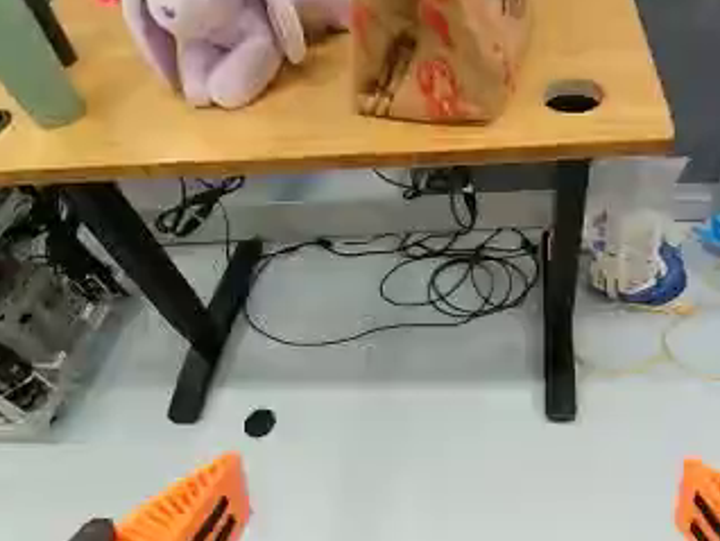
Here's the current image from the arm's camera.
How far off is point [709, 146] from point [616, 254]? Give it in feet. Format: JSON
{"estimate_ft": 1.3}

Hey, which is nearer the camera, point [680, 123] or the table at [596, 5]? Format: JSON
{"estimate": "table at [596, 5]"}

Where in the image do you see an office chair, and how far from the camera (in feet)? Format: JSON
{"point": null, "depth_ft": null}

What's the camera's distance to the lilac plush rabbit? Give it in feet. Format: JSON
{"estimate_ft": 2.5}

